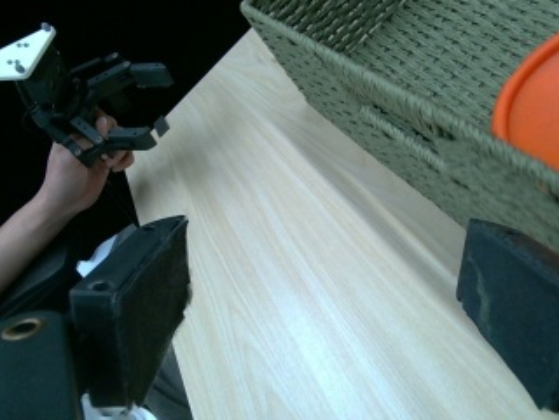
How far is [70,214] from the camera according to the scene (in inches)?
18.70

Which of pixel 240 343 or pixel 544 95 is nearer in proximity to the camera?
pixel 544 95

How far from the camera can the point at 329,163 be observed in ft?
1.12

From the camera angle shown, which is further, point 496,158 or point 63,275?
point 63,275

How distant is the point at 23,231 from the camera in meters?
0.46

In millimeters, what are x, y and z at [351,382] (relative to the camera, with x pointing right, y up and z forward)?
(47, -111, 242)

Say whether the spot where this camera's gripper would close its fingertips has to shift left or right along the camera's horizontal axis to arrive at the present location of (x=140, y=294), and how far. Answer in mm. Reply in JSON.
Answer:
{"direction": "left", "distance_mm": 37}

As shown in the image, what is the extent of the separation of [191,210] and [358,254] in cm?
22.3

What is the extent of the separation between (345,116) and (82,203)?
0.35 metres

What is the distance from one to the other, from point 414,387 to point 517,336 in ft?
0.55

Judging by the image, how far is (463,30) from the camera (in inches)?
12.54

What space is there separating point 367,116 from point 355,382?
17.0cm

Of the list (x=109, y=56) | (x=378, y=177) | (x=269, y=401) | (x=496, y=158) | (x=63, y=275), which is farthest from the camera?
(x=63, y=275)

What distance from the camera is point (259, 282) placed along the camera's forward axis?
0.33 m

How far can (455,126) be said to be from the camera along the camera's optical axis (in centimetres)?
14.6

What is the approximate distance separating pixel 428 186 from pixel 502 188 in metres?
0.09

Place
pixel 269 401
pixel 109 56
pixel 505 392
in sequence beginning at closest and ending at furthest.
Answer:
pixel 505 392, pixel 269 401, pixel 109 56

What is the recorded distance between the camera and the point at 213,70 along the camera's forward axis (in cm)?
56.9

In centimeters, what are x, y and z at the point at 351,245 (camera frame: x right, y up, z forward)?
(5.5, -2.7, 28.9)

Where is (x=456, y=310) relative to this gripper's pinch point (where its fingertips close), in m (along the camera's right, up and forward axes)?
(0.096, -0.054, 0.113)

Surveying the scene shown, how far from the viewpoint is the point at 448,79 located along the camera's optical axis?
304 mm

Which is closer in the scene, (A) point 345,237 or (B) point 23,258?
(A) point 345,237

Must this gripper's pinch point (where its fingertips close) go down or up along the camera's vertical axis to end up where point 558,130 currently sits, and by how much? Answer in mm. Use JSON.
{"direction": "up", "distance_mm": 54}

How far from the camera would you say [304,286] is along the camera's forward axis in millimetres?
297

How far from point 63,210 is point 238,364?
30.5cm

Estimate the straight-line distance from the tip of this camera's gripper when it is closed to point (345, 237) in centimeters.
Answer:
18.9

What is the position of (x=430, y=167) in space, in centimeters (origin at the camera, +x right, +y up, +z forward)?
(8.5, 2.4, 21.2)
